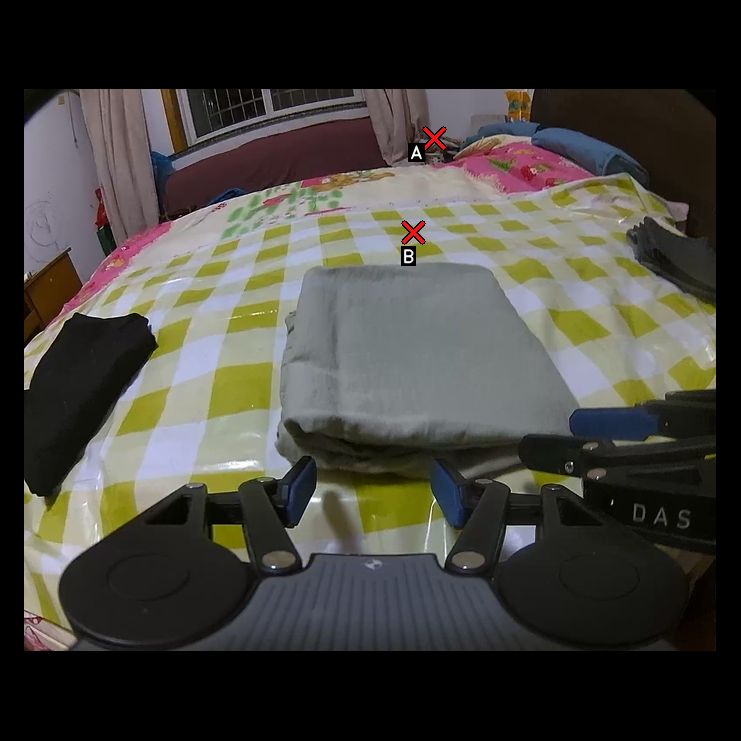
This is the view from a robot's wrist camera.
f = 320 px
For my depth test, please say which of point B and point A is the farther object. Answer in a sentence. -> Of point B and point A, the one farther from the camera is point A.
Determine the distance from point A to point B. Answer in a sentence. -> As the crow flies, point A to point B is 191.9 centimeters.
